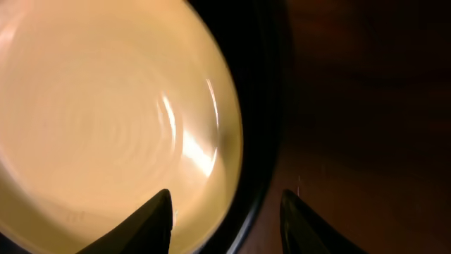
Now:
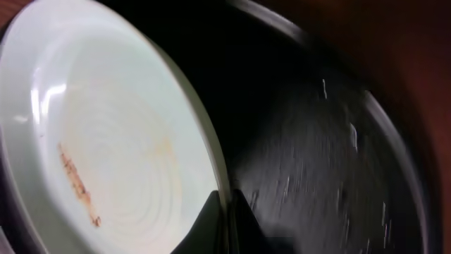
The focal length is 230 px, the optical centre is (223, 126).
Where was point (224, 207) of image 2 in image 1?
on the gripper
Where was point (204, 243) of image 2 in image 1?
on the gripper
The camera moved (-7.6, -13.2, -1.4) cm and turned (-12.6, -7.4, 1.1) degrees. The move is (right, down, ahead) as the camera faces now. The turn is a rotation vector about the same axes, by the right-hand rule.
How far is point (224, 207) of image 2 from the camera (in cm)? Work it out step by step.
Same point in image 1: it moves with the camera, so can't triangulate
Depth by eye ≈ 7.9 cm
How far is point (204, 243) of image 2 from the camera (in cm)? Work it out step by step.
Same point in image 1: it moves with the camera, so can't triangulate
Depth by eye ≈ 6.1 cm
